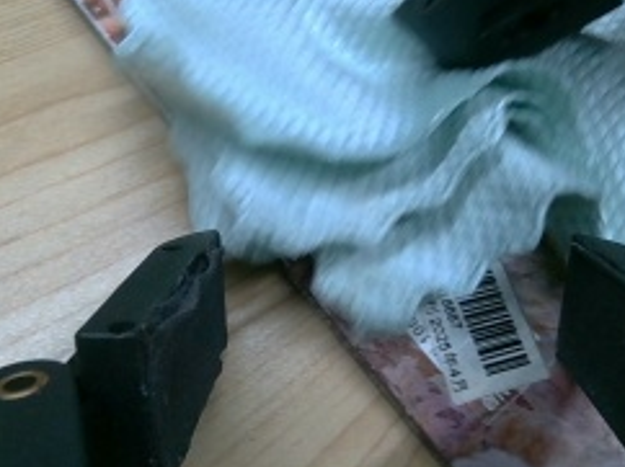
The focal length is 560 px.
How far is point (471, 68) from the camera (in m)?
0.111
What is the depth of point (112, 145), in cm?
12.2
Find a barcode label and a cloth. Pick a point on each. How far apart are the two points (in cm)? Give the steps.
Barcode label: at (473, 334), depth ≈ 10.5 cm
Cloth: at (388, 166), depth ≈ 10.4 cm
Offset across the image ≈ 3.5 cm
Depth offset = 10.5 - 10.4 = 0.1 cm
Total distance = √(offset across the image² + depth offset²) = √(3.5² + 0.1²) = 3.5 cm
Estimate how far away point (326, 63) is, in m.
0.113
